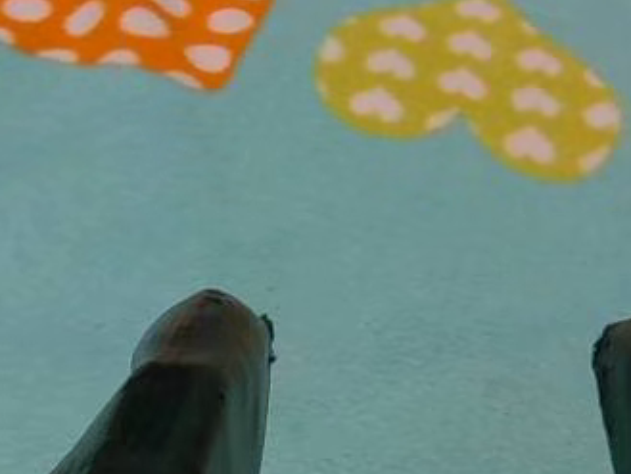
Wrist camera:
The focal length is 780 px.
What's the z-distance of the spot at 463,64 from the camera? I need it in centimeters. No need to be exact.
34 cm
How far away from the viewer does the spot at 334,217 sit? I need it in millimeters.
275 mm
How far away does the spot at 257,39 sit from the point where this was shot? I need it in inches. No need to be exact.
13 in
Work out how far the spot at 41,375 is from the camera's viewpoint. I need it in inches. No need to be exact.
9 in
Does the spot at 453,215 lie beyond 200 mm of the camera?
yes
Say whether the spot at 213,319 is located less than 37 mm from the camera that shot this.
no
